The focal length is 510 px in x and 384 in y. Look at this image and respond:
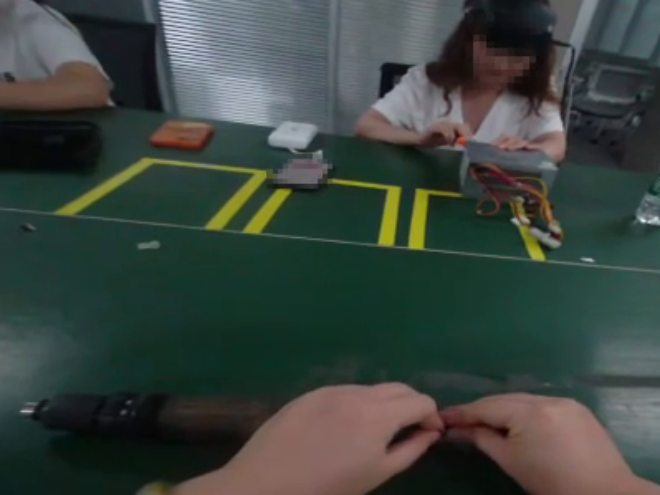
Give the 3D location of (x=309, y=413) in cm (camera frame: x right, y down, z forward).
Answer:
(-1.1, 13.0, 30.0)

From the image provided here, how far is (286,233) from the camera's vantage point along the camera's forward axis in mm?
713

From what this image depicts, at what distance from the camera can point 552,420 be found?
281 mm

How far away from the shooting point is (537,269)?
0.641 metres

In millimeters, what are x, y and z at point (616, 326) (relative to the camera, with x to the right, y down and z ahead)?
(325, 118, 519)

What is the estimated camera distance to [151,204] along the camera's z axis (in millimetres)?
778

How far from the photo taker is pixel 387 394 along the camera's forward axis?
0.307 m

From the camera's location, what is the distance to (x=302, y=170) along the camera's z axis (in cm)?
93.1

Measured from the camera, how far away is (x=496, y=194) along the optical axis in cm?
79.7

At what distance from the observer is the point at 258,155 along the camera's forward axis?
1005 millimetres

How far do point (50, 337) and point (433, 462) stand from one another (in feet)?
1.163

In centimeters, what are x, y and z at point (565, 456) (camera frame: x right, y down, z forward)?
(14.0, 16.8, 26.8)

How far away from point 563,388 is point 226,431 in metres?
0.285

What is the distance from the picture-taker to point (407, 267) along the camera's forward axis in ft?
2.095
